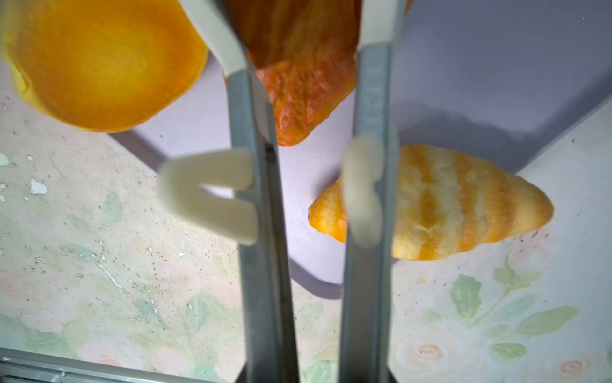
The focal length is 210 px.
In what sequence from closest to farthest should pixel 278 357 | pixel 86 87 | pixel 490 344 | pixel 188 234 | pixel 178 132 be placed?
pixel 278 357 → pixel 86 87 → pixel 178 132 → pixel 188 234 → pixel 490 344

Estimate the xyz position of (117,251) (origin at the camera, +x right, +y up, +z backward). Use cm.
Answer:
(-18.6, -4.5, -20.6)

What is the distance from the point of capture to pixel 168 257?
0.21 metres

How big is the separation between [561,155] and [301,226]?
0.19 metres

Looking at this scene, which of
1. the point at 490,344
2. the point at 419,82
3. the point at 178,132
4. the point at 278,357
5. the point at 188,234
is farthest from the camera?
the point at 490,344

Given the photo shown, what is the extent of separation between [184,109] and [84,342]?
12.21 inches

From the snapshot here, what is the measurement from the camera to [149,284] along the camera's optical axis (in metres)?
0.22

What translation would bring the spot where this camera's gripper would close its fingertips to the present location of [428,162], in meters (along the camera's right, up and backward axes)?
(0.065, 0.070, -0.024)

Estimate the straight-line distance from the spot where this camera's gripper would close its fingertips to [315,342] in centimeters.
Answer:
17.1

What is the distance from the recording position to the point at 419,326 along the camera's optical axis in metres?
0.22

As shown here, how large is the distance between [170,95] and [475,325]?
0.31 m

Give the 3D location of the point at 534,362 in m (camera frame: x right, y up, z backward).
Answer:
(0.240, -0.162, -0.230)

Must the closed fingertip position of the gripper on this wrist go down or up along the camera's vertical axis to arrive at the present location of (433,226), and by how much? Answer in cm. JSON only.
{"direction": "up", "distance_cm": 3.8}

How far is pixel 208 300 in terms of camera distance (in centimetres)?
22.3

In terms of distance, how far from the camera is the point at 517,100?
0.453 feet

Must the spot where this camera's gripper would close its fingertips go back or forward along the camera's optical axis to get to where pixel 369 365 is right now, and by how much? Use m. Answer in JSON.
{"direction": "back", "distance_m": 0.040}

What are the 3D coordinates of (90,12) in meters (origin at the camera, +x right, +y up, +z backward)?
(-0.093, 0.074, -0.091)

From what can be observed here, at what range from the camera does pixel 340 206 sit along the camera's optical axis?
0.454ft

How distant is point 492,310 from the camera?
8.14 inches

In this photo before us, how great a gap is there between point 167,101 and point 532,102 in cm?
22.5

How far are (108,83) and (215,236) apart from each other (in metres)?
0.12

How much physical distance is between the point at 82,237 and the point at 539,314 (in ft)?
1.44

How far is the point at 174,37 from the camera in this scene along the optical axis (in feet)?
0.35

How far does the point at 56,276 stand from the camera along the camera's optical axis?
0.733ft

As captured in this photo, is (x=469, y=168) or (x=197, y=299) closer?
(x=469, y=168)

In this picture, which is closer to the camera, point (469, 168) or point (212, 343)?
point (469, 168)

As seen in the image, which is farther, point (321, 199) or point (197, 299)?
point (197, 299)
